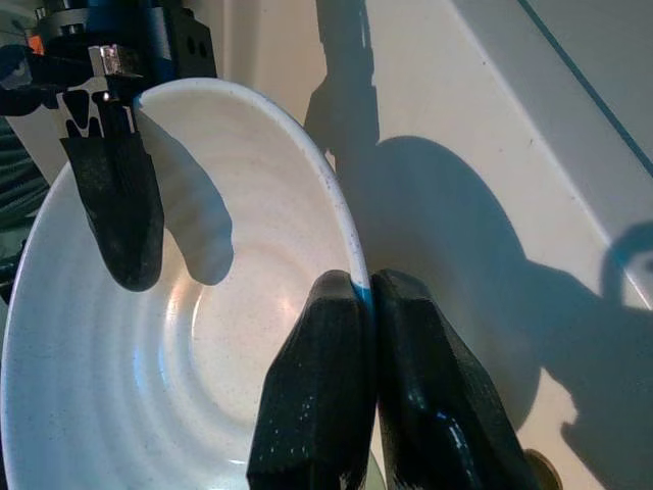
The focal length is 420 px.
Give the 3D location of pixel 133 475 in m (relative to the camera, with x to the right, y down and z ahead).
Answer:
(-0.077, 0.090, 0.162)

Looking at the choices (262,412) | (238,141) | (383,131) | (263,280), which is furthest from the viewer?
(383,131)

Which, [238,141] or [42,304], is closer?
[238,141]

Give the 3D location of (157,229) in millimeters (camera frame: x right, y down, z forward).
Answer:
(-67, -6, 162)

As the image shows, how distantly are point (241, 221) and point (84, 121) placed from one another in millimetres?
64

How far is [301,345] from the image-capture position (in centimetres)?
7.0

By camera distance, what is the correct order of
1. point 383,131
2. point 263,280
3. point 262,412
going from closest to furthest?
point 262,412, point 263,280, point 383,131

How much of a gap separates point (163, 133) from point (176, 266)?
6.0cm

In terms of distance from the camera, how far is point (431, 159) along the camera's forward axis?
182mm

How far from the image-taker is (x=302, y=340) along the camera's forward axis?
71 millimetres

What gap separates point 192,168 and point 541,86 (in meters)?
0.133

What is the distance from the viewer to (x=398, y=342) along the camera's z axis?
0.230 ft

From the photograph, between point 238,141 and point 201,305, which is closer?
point 238,141

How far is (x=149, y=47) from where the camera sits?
14.7cm

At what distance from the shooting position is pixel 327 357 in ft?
0.218

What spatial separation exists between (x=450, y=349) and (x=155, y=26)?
0.480ft

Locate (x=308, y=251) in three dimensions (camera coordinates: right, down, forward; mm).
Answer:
(-7, 2, 141)

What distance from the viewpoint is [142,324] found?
187mm

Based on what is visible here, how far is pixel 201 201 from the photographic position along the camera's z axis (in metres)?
0.167

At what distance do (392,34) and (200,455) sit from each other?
0.654 ft

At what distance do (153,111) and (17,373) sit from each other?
0.124 m

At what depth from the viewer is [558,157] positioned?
13.2 centimetres
